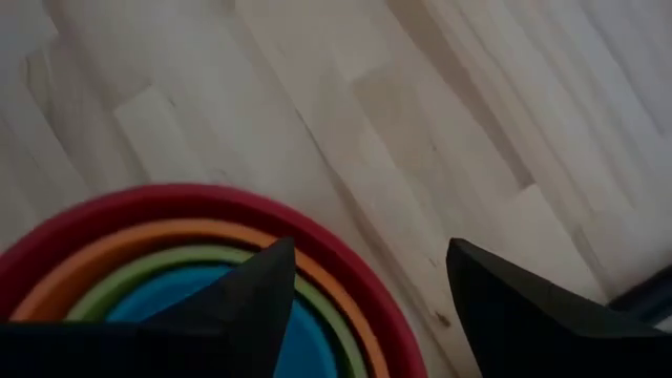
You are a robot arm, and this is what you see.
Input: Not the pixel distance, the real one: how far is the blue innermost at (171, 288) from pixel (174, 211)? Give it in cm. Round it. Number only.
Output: 5
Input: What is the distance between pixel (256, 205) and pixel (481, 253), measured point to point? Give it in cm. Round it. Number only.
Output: 12
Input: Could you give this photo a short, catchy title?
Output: Rainbow Nest Within Reach
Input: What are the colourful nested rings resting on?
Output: They are resting on a light wooden surface made of joined strips.
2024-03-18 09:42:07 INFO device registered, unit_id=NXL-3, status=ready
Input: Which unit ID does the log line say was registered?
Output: The registered unit ID is NXL-3.
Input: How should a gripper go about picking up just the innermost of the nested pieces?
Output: Grip it gently by its rim and lift straight up so the pieces around it stay put.
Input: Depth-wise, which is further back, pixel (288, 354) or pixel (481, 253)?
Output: pixel (288, 354)
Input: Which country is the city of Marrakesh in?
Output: Morocco
